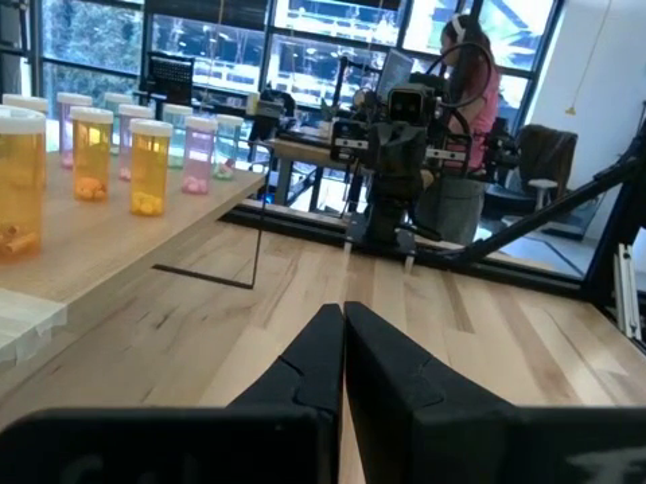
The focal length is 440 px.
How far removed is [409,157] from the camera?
56.1 centimetres

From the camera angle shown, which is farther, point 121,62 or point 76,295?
point 121,62

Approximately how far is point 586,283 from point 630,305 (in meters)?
0.09

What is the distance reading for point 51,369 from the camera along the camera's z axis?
1.104 ft

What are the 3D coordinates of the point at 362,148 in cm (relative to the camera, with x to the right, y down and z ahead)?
(5.4, -12.9, 60.7)

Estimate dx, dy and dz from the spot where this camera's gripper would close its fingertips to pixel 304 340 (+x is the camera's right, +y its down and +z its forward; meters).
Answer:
(-0.008, -0.002, -0.029)

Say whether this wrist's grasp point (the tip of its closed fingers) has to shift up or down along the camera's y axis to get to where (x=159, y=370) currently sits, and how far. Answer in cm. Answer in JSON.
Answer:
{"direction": "down", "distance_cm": 9.0}

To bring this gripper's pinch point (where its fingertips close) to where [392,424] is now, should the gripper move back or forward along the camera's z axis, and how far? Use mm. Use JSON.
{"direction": "back", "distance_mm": 44}

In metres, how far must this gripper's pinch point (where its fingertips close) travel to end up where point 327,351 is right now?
0.03

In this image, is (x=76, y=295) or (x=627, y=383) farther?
(x=627, y=383)

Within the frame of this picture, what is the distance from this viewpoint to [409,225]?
785mm

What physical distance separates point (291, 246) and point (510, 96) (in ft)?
14.33

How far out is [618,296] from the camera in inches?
26.85

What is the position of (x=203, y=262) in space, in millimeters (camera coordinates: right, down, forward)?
(-164, 29, 592)

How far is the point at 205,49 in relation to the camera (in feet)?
14.28

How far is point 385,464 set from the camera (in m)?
0.07

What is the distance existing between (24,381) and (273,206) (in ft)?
2.13

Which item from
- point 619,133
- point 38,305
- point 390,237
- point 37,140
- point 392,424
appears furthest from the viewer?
point 619,133

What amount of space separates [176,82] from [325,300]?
4.14m

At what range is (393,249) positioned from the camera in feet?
2.42

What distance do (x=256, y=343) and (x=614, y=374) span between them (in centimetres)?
42.2

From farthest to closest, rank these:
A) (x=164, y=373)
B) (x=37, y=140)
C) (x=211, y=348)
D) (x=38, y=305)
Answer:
(x=211, y=348), (x=164, y=373), (x=37, y=140), (x=38, y=305)

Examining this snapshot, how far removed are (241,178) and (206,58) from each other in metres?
4.45

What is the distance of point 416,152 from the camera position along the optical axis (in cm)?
56.1

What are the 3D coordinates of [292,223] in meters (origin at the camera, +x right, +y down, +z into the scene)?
(-0.056, -0.033, 0.793)

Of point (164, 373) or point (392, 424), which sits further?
point (164, 373)

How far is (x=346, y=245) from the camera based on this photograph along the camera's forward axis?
749 millimetres
